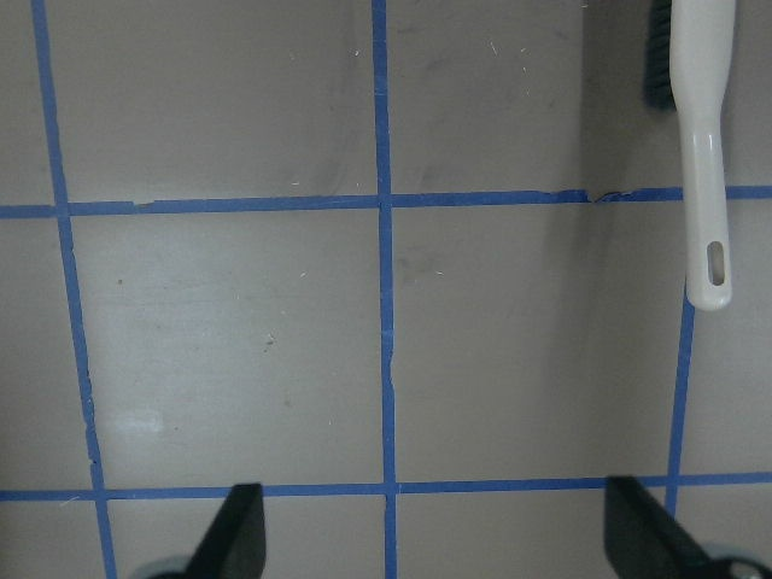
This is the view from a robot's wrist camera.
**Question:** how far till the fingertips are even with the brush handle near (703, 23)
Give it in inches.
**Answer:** 8.4 inches

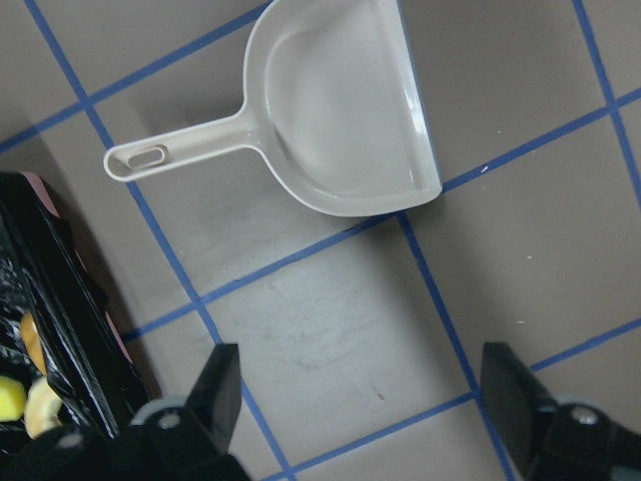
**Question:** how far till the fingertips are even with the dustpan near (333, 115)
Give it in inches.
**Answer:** 13.3 inches

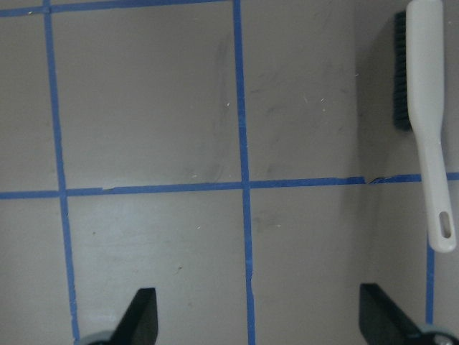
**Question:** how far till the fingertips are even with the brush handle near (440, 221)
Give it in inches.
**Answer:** 7.7 inches

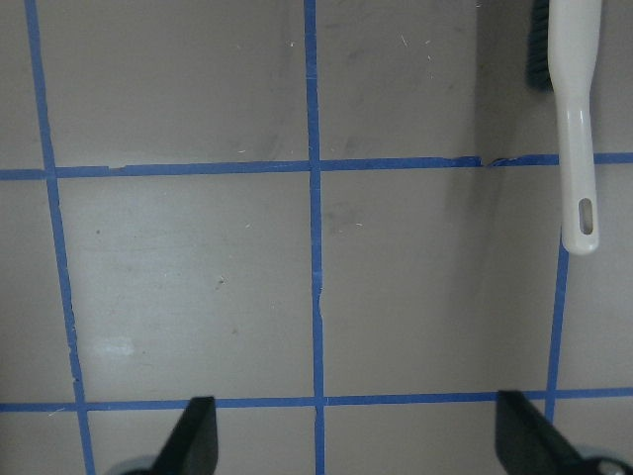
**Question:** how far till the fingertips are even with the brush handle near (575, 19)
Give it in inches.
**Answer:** 8.4 inches

